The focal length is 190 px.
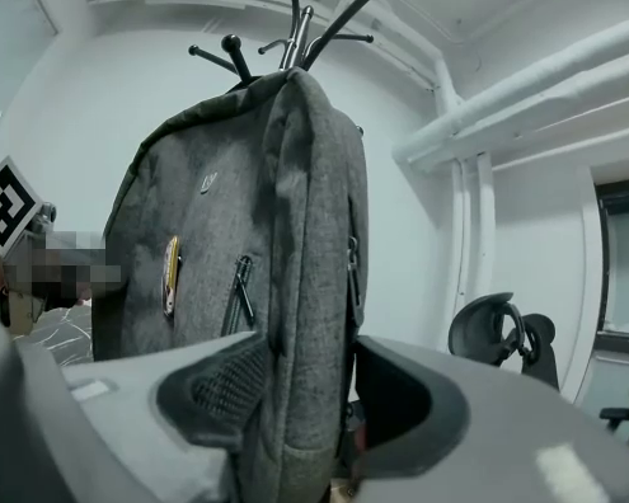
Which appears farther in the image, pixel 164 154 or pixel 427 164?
pixel 427 164

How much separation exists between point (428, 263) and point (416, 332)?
56.9 cm

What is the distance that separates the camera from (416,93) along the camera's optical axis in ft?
4.460

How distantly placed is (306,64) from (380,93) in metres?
1.441

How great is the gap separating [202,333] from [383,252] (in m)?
1.251

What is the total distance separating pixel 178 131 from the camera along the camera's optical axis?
16.9 centimetres

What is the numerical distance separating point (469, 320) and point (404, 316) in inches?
39.87

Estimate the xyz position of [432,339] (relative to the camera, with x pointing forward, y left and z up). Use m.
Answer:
(1.426, -1.003, -0.761)

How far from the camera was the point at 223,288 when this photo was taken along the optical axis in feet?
0.421

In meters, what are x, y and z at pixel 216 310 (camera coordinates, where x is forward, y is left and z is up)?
(0.125, 0.069, -0.043)

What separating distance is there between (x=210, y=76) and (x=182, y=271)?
130.2cm

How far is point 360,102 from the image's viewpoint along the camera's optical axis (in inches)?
44.97

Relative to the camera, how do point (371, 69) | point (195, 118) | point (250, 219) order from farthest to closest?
point (371, 69) > point (195, 118) > point (250, 219)

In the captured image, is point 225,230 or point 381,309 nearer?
point 225,230

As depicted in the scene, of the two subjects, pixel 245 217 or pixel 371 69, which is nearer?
pixel 245 217

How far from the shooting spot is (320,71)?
3.339ft

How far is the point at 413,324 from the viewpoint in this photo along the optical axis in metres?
1.399

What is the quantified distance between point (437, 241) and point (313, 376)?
1764mm

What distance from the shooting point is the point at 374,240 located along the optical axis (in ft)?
4.013

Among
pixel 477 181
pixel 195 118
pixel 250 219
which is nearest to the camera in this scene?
pixel 250 219

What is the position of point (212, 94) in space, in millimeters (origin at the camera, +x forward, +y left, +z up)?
(793, 565, 868)

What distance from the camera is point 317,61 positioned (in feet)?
3.281

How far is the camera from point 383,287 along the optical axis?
1.270 m
